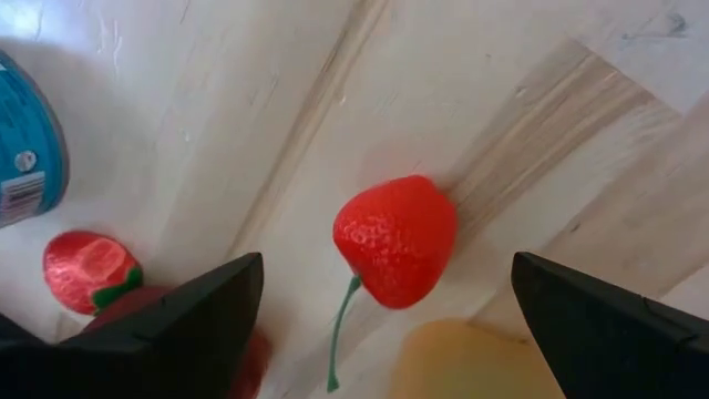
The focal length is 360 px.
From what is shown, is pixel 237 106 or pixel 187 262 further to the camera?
pixel 187 262

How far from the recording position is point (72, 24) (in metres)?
0.137

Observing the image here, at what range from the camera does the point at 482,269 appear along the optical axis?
139 millimetres

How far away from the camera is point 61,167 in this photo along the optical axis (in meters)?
0.161

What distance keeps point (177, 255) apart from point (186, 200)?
0.104 feet

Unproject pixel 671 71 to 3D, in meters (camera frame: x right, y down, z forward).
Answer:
(0.090, -0.038, 0.102)

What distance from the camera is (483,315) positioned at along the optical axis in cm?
14.6

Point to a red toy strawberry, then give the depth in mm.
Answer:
[396, 239], 107 mm

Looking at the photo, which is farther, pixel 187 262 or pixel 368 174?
pixel 187 262

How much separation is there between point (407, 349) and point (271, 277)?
6.7cm

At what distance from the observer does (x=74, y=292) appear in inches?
6.56

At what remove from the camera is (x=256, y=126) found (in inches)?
5.37

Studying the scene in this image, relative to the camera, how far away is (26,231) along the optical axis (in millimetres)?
187

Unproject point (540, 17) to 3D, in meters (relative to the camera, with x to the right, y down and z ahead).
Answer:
(0.053, -0.054, 0.104)

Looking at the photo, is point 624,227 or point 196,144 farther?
point 196,144

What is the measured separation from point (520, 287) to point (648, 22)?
8.2 centimetres

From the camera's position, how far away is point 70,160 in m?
0.163

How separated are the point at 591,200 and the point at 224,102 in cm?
13.5
